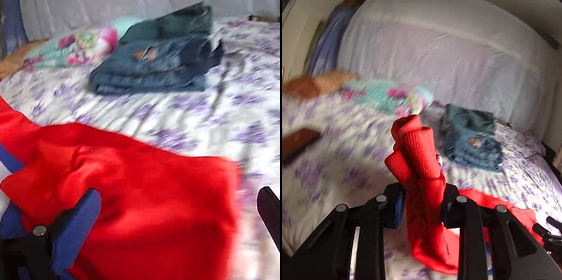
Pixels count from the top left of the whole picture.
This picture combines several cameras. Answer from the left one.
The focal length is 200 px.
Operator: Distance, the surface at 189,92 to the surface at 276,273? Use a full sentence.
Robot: Measured point to point, the surface at 189,92 and the surface at 276,273 are 29.8 cm apart.
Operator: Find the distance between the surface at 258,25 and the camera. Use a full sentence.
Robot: Relative to the camera, the surface at 258,25 sits at a depth of 55.0 cm.
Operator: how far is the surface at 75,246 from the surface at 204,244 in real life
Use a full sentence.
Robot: The 3D distance between the surface at 204,244 and the surface at 75,246 comes to 8.4 cm.
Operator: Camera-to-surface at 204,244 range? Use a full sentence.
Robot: The surface at 204,244 appears at a camera distance of 11.6 cm.
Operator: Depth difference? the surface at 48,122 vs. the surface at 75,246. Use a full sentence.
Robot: The range offset of the surface at 48,122 beyond the surface at 75,246 is 25.0 cm.
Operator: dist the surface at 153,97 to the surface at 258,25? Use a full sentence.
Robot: The estimated distance from the surface at 258,25 to the surface at 153,97 is 58.6 cm.
